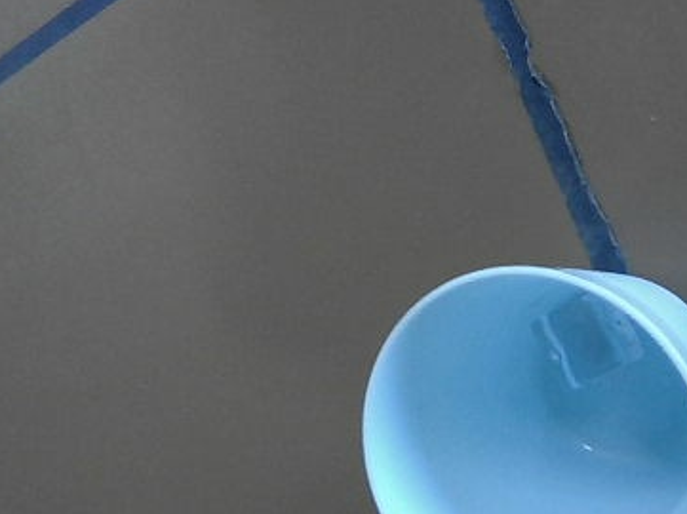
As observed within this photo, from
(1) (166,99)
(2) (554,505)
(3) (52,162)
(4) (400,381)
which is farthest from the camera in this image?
(3) (52,162)

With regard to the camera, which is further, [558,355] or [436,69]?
[436,69]

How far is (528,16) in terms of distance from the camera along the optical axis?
0.258m

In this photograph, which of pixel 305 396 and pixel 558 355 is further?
pixel 305 396

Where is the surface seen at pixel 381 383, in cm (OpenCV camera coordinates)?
(0.9, 2.9, 20.5)

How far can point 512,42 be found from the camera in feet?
0.857

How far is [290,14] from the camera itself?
11.87 inches

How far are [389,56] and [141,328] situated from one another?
0.144 meters

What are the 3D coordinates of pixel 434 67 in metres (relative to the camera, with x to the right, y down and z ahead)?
(0.029, -0.060, 0.275)

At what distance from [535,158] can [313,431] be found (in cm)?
12.3

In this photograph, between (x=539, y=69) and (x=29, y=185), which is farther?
(x=29, y=185)

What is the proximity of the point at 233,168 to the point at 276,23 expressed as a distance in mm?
54

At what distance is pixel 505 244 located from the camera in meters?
0.268

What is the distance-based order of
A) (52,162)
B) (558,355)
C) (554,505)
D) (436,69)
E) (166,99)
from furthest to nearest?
(52,162) > (166,99) > (436,69) > (558,355) > (554,505)

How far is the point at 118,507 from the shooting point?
360 mm

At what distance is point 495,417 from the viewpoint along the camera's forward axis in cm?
23.8

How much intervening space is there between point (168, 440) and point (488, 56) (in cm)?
18.7

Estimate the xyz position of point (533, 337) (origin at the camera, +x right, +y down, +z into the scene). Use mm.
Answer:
(55, 24, 253)

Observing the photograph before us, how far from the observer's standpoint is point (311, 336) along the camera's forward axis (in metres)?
0.308

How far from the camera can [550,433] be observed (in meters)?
0.251

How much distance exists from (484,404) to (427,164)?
0.082 metres

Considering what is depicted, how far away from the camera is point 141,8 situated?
1.099ft

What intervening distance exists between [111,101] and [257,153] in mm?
71
